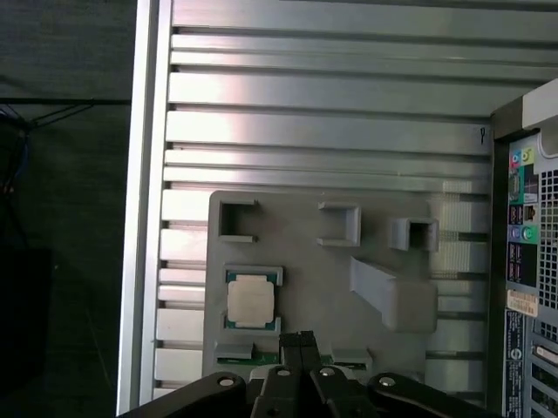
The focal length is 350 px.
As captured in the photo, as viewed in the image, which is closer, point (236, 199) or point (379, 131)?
point (236, 199)

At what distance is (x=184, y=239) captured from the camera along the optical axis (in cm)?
34.8

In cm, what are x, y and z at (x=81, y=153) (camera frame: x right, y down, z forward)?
(-68.7, -20.7, 120.6)

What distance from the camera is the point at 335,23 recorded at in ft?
1.156

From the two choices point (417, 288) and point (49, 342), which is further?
point (49, 342)

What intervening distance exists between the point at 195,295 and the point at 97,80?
3.857 feet

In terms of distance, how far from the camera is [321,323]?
0.337 meters

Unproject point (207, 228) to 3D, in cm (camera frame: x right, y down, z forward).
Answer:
(-6.9, 1.6, 34.6)

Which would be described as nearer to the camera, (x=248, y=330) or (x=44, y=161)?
(x=248, y=330)

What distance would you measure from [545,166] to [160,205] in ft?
1.143

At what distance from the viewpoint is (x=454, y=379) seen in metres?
0.344

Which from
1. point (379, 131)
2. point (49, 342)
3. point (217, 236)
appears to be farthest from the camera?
point (49, 342)

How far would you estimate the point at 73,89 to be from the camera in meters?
1.220

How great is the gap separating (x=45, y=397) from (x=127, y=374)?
1.140 m

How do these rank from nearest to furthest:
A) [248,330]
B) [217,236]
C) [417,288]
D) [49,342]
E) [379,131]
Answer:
[417,288], [217,236], [248,330], [379,131], [49,342]

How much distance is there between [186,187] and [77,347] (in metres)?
1.122

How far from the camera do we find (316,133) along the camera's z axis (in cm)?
34.9

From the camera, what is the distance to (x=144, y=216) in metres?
0.351

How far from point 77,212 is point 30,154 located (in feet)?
0.878

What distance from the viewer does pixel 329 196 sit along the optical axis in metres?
0.343

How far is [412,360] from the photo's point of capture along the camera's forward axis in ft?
1.107

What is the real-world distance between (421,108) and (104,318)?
120.2 cm

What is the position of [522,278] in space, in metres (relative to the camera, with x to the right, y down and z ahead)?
(0.220, 0.059, 0.306)
